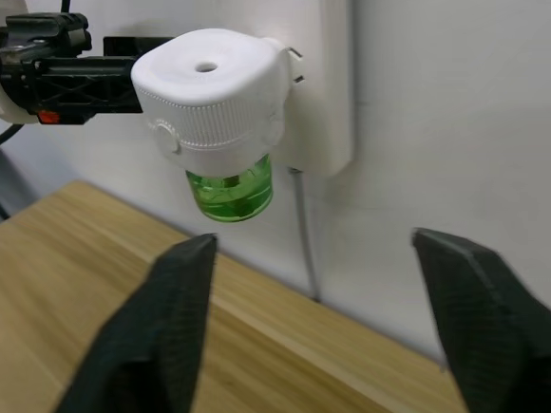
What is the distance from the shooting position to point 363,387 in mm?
287

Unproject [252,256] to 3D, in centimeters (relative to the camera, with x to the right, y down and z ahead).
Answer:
(-2.5, 5.5, 40.7)

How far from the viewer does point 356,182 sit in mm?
250

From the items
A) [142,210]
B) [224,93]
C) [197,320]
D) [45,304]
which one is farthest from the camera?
[142,210]

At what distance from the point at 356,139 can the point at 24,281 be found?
16.47 inches

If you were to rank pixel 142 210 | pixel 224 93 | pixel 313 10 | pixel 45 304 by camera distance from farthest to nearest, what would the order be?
1. pixel 142 210
2. pixel 45 304
3. pixel 313 10
4. pixel 224 93

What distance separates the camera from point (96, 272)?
0.43 m

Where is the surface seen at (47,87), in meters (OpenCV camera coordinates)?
(-0.116, -0.060, 0.189)

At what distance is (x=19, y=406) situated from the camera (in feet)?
1.05

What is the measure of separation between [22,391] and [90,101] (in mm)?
290

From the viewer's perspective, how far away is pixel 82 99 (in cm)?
18.9

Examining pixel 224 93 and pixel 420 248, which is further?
pixel 224 93

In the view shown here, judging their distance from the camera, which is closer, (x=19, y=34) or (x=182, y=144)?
(x=182, y=144)

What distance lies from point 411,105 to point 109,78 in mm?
153

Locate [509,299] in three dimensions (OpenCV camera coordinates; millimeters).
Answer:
(43, 17, 66)

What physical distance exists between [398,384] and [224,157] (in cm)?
23.8

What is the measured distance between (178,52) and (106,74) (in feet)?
0.15

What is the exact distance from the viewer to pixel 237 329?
1.117 ft

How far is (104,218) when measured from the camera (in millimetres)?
503

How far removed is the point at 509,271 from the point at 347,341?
10.48 inches

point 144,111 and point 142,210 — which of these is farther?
point 142,210

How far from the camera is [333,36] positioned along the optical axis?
0.17 meters

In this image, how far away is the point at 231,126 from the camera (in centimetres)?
14.1
